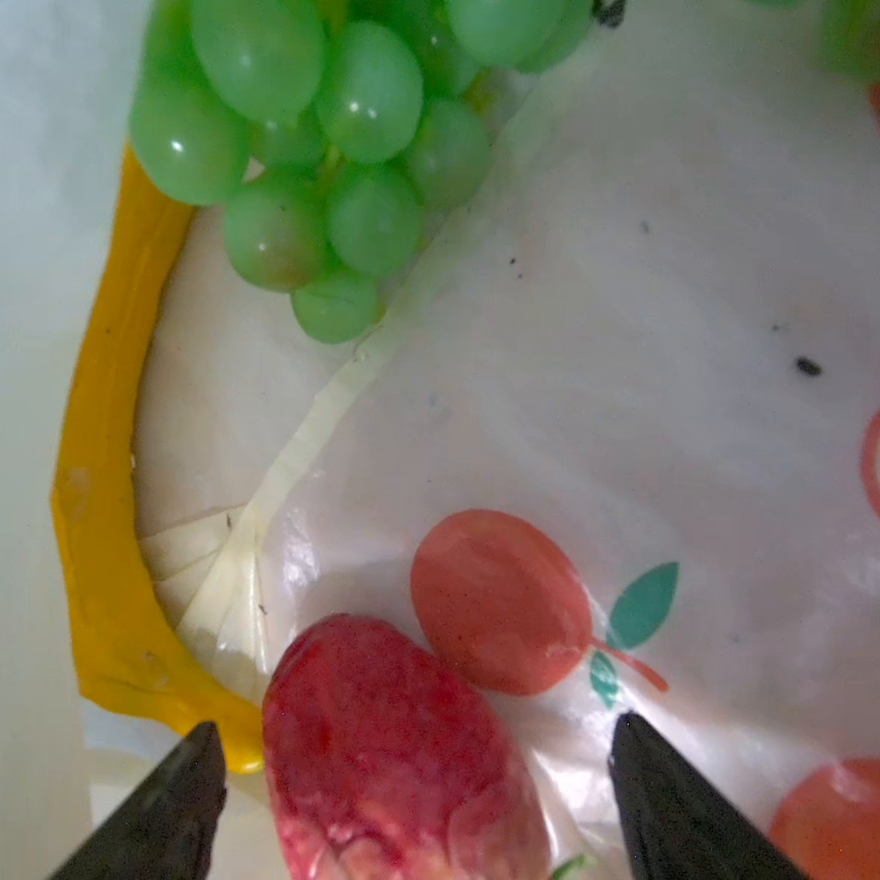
**how far ahead along the gripper direction is the yellow banana at (x=101, y=457)
Measure in millimeters. Tell me briefly.**
64 mm more.

**Which way and how far, horizontally and vertically, to line the fingers up with the yellow banana at (x=101, y=457) in millimeters? Tell me briefly.**
89 mm left and 23 mm up, then it's aligned.

